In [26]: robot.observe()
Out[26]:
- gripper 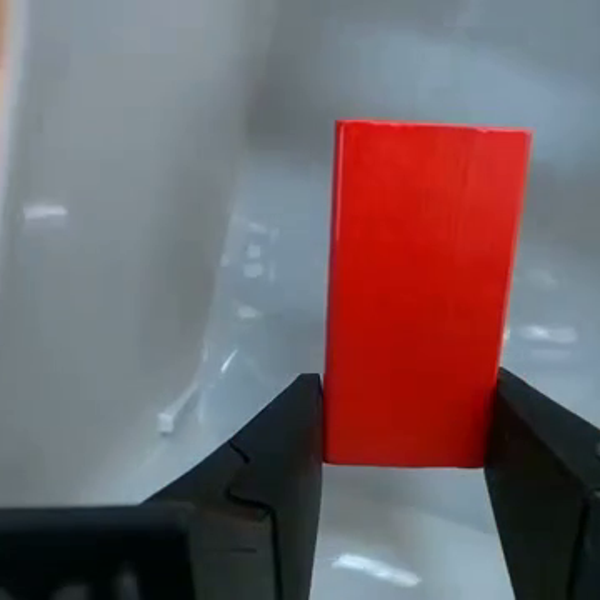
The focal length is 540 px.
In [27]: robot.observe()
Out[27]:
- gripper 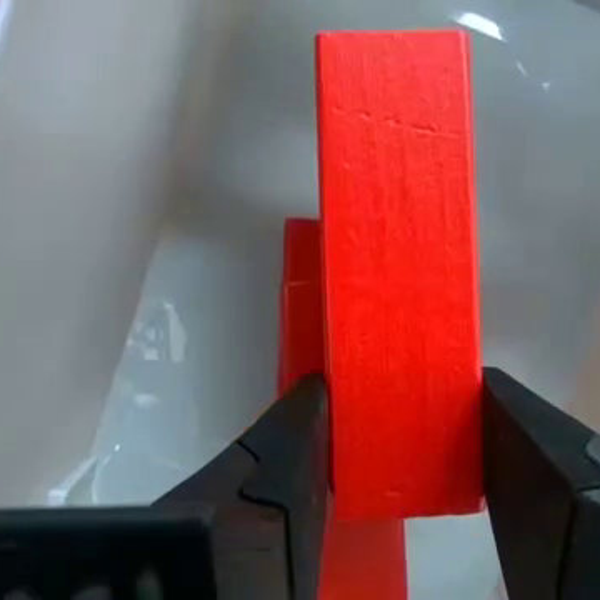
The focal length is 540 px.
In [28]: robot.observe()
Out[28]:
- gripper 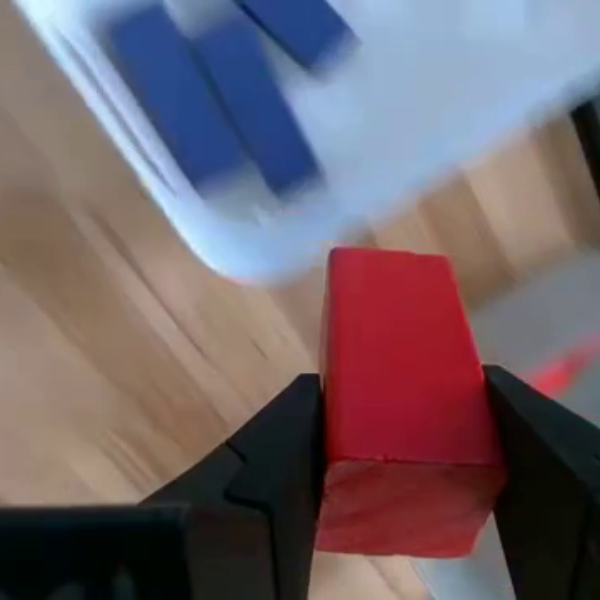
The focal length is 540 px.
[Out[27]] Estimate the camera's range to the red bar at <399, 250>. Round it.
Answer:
9 cm
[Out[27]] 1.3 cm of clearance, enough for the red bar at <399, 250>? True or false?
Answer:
false
